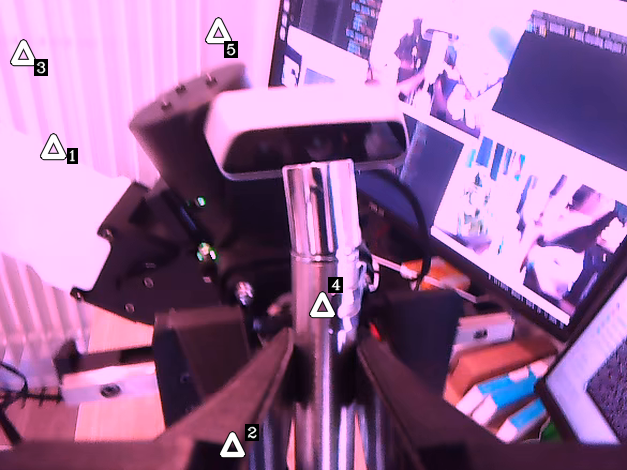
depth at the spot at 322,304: 11.2 cm.
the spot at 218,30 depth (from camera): 92.5 cm.
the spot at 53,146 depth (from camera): 98.2 cm.
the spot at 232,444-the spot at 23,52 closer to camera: The spot at 232,444.
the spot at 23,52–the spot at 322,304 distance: 98.8 cm.
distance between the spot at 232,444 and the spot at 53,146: 106.0 cm.
